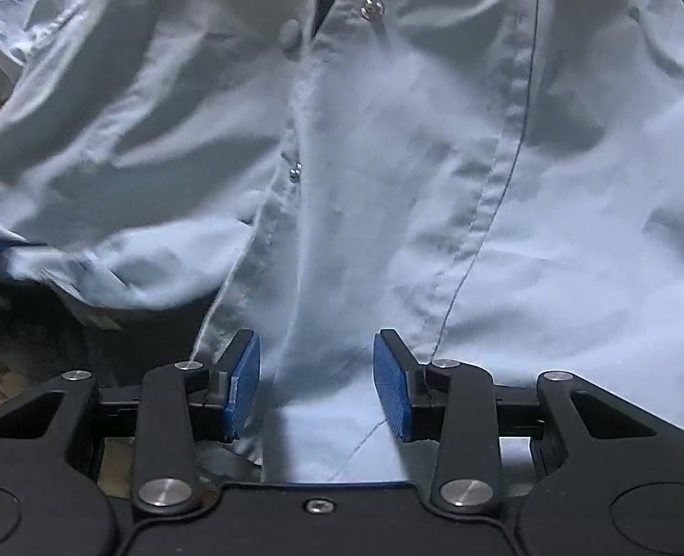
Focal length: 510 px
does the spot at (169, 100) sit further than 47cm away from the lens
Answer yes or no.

No.

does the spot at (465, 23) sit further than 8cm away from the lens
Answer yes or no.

Yes.

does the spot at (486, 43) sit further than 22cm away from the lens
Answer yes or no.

No.

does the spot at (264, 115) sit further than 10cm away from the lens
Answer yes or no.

Yes.

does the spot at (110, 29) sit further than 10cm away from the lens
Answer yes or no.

Yes.

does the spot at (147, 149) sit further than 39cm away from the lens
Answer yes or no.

No.

